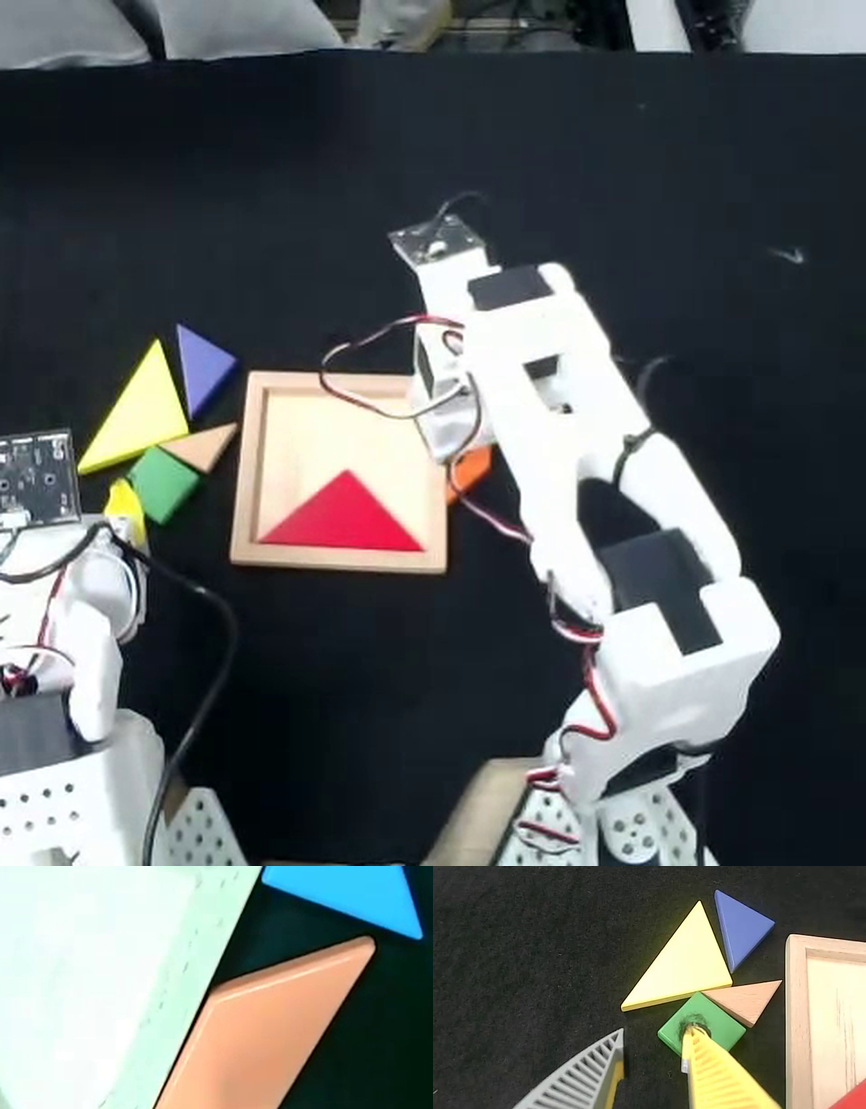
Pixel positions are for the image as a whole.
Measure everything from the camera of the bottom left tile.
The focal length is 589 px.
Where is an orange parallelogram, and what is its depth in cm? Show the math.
Position in the image: (257, 1047)
Opposite edges: (206, 1003), (304, 1064)
Size in pixels = sqrt((304 - 206)^2 + (1064 - 1003)^2) = 115 px
Actual size: about 2.6 cm
Distance from the camera = focal length * actual size / size in pixels = 589 * 2.6 / 115 = 13.3 cm
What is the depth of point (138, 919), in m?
0.123
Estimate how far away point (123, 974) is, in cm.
12.8
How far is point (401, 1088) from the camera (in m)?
0.142
